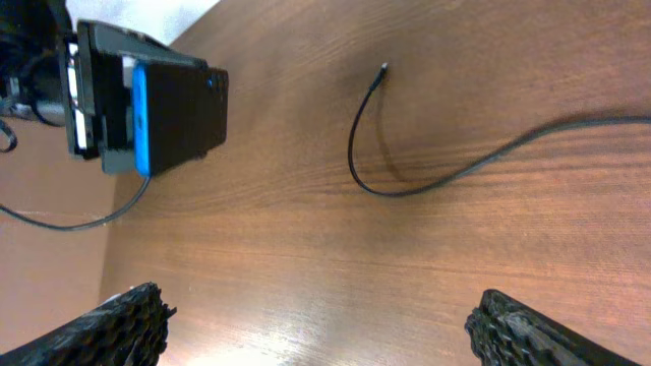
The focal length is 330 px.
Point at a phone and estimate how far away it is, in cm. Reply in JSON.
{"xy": [179, 96], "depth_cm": 23.9}
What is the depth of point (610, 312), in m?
0.198
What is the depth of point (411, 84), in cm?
32.0
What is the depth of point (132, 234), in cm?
74.2
